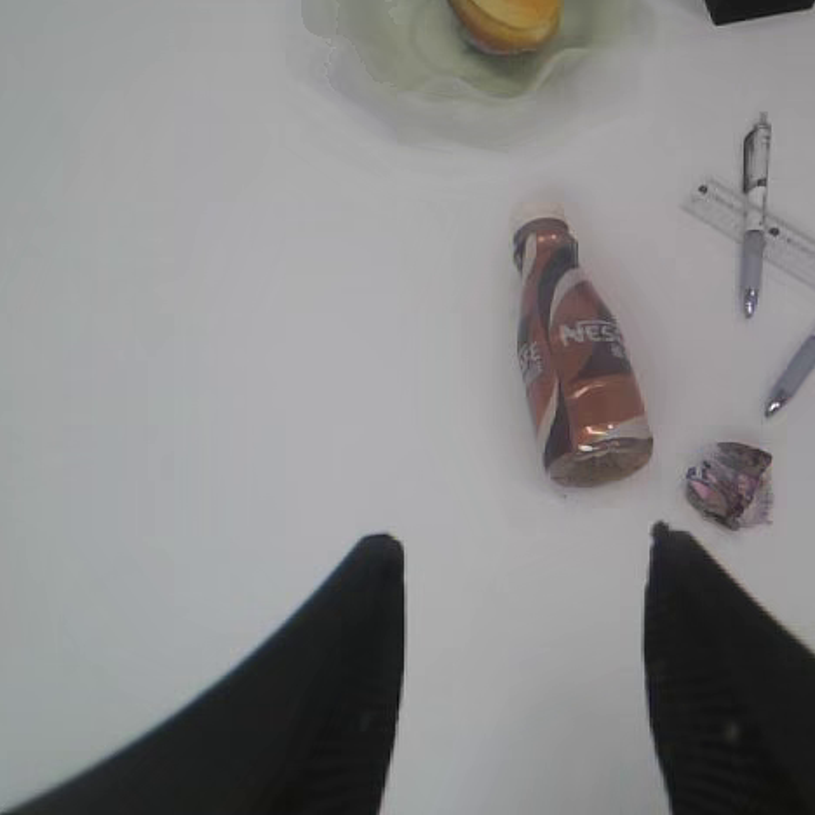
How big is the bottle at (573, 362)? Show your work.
Physical size ≈ 16.2 cm
Edge pixels: (531, 206), (606, 481)
Apparent size = √((606 - 531)² + (481 - 206)²) = 285 px
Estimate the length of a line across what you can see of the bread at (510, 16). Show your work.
Physical size ≈ 6.7 cm
Edge pixels: (458, 16), (559, 16)
Apparent size = 559 - 458 = 101 px
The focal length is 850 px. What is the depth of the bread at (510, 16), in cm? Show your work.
Distance = focal length × physical size / apparent size = 850 × 6.7 / 101 = 56.4 cm
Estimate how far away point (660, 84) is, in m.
0.57
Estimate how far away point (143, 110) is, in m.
0.57
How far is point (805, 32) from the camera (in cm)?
59.0
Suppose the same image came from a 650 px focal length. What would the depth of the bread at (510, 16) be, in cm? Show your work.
Distance = focal length × physical size / apparent size = 650 × 6.7 / 101 = 43.1 cm
